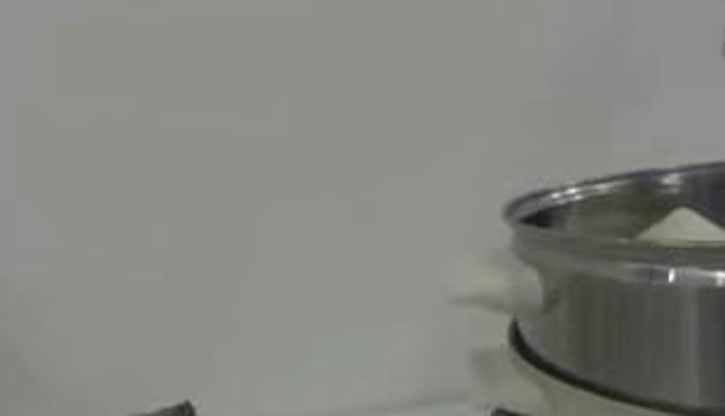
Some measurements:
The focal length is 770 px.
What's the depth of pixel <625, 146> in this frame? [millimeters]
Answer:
710
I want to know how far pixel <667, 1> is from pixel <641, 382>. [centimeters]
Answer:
46.4
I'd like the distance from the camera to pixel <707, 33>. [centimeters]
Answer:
70.5
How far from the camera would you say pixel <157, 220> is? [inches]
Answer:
26.5
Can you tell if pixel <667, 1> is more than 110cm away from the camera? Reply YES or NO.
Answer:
NO
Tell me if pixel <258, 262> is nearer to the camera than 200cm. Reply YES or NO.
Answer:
YES
